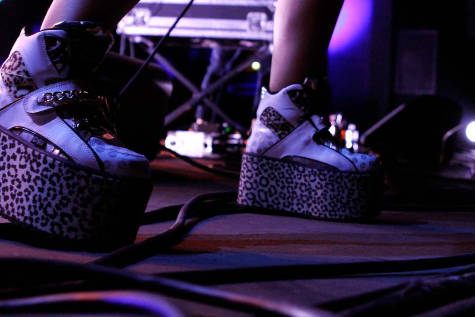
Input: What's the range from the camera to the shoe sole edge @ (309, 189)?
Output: around 0.934 m
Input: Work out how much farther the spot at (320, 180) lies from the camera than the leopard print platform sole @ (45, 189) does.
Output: around 0.291 m
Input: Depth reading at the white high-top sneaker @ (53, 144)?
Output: around 0.652 m
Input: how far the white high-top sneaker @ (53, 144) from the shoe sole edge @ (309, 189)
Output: around 0.482 m
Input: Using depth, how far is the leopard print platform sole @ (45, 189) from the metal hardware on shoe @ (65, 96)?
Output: around 0.120 m
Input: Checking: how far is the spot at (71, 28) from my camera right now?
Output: around 0.669 m
